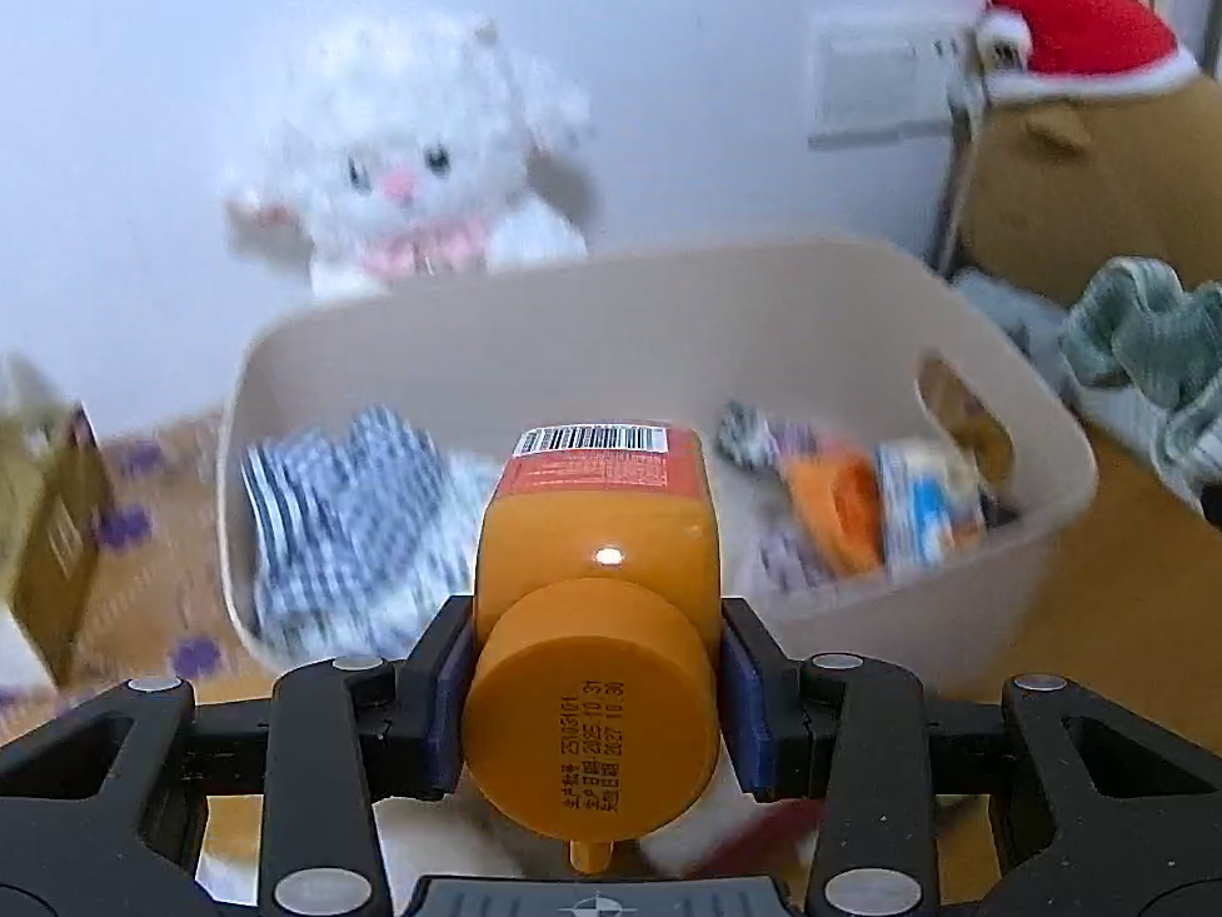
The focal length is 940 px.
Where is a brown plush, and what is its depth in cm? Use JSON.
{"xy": [1196, 179], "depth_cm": 50.3}
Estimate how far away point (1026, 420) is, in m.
0.341
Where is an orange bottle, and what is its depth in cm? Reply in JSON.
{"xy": [590, 716], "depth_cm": 11.4}
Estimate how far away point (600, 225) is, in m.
0.579
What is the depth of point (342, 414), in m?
0.410
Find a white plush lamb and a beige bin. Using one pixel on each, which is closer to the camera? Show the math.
White plush lamb: at (410, 129), depth ~ 38.3 cm
Beige bin: at (827, 332), depth ~ 45.2 cm
Compare the depths: 38.3 < 45.2
Closer to the camera: white plush lamb
